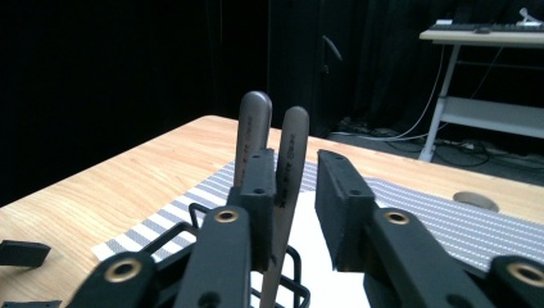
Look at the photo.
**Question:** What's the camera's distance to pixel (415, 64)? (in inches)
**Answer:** About 68.2 inches.

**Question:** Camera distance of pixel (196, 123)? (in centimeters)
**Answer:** About 63.0 centimeters.

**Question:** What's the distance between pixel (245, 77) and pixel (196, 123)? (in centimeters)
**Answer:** About 89.4 centimeters.

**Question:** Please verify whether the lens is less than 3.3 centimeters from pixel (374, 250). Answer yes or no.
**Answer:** No.

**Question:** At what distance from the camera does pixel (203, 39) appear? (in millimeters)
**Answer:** About 1372 millimeters.

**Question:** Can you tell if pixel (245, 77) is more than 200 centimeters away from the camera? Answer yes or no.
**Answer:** No.

